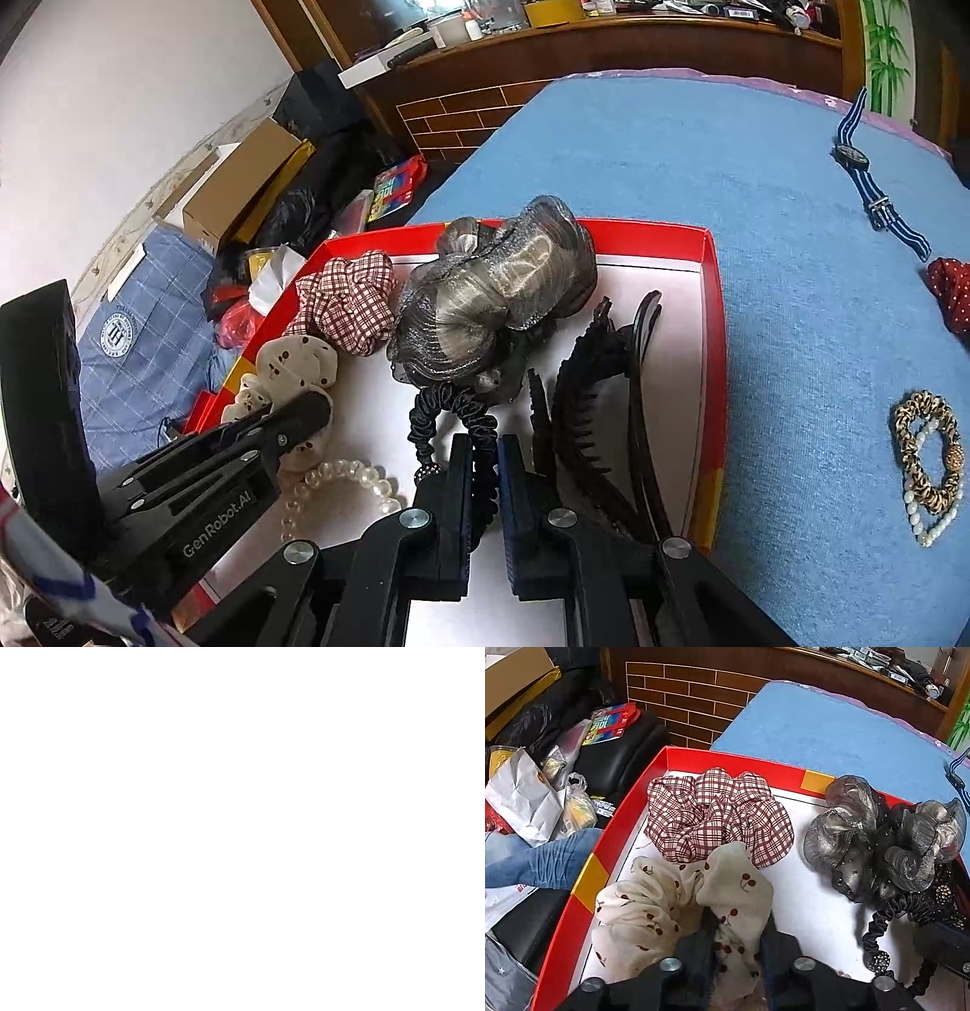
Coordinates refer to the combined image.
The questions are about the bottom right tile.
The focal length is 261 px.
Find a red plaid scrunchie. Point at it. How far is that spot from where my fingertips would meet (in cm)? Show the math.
Where the fingertips would meet: pixel (738, 915), depth ≈ 13.1 cm
Red plaid scrunchie: pixel (715, 812), depth ≈ 14.5 cm
Ahead = object depth - fingertip depth = 14.5 - 13.1 = 1.4 cm
Right of the fingertips ≈ -1.3 cm
Down from the fingertips ≈ -5.4 cm
Distance = √(ahead² + right² + down²) = √(1.4² + (-1.3)² + (-5.4)²) = 5.7 cm
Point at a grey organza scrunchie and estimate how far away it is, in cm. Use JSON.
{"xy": [877, 833], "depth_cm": 13.6}
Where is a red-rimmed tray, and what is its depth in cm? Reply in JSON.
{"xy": [583, 876], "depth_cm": 11.2}
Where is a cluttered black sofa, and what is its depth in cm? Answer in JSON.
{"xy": [613, 748], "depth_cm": 67.9}
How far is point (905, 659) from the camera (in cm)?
50.8
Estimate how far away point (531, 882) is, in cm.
46.2
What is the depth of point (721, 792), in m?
0.155
